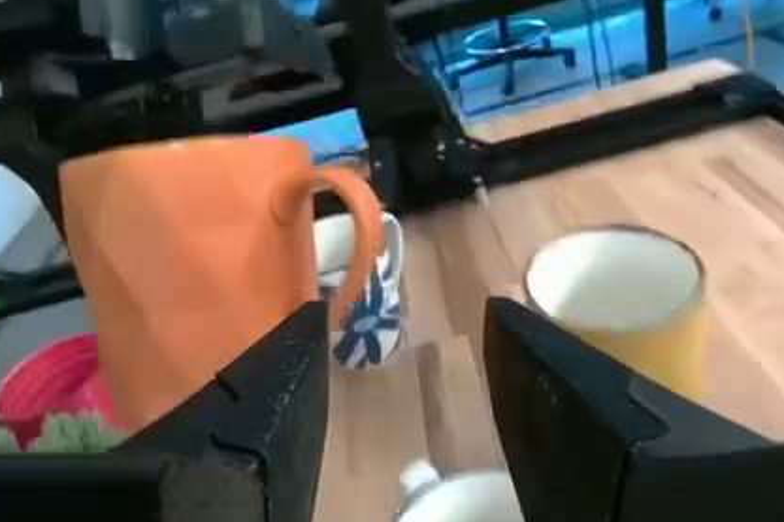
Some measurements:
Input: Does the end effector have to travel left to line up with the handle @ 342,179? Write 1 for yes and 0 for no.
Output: 1
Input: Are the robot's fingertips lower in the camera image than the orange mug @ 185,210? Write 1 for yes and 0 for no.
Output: 1.
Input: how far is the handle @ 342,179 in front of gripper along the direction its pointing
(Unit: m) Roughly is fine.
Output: Around 0.09 m to go.
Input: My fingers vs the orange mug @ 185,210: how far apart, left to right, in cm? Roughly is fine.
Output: 6 cm left or so.
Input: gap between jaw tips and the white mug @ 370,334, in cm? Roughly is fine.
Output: That's about 37 cm.
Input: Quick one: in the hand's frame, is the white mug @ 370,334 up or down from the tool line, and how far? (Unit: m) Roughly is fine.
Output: It's 0.19 m down in the gripper's frame.
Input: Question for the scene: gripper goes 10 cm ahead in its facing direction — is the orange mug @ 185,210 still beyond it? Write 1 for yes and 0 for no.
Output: 0
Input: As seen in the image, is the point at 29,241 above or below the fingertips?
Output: In the image, the point at 29,241 is above the fingertips.
